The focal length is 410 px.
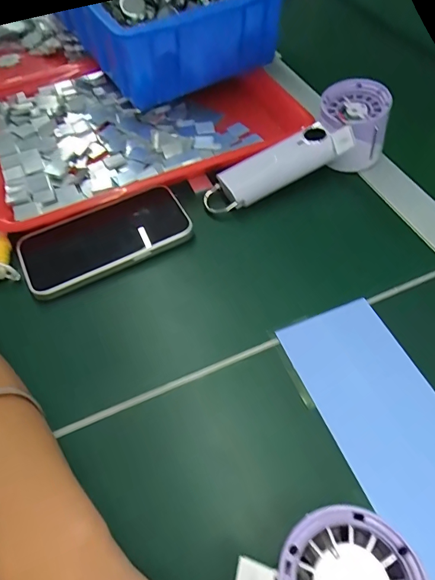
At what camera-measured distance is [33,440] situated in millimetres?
239

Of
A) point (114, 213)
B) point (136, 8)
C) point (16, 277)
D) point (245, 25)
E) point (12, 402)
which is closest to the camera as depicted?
point (12, 402)

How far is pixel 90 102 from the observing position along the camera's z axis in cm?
47.8

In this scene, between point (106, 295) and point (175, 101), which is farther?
point (175, 101)

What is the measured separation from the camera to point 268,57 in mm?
493

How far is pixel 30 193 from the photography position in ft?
1.295

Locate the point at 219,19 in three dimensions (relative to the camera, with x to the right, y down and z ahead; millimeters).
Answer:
(2, -270, 411)

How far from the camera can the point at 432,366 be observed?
33.2 centimetres

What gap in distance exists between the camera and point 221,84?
48.0 centimetres

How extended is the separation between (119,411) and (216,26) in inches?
14.89

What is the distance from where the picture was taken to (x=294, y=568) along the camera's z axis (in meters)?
0.191

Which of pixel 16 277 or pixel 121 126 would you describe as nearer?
pixel 16 277

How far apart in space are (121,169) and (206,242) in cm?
11.6

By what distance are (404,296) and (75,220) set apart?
294 millimetres

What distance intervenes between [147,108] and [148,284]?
0.213m

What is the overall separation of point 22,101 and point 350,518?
0.493 meters

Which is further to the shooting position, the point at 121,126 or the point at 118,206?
the point at 121,126

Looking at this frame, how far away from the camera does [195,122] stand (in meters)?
0.460

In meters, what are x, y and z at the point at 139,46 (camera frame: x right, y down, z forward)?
(-0.073, -0.228, 0.387)

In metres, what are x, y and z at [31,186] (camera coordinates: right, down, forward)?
(-0.179, -0.099, 0.396)

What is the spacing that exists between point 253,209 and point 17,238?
215 millimetres

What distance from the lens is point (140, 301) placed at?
0.387 meters

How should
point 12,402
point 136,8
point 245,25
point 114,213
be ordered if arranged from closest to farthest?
point 12,402 → point 114,213 → point 245,25 → point 136,8
